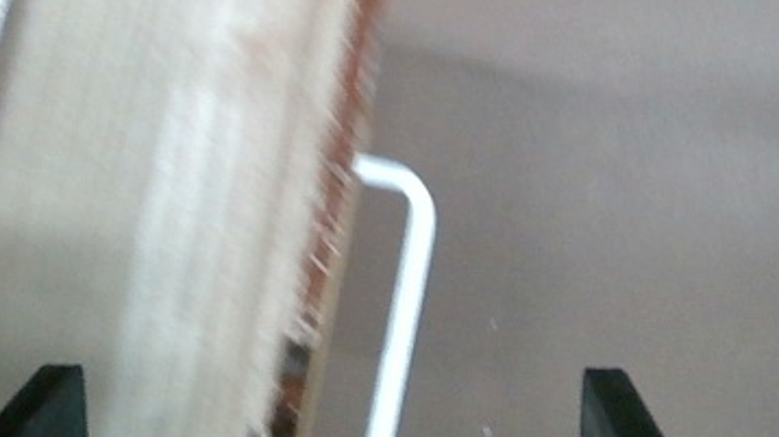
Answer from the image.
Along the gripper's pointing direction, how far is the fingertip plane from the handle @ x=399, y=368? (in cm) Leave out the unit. 26.7
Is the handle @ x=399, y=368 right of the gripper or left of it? right
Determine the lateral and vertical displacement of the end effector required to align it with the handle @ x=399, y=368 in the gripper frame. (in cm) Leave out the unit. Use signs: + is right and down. (1.7, 10.5)
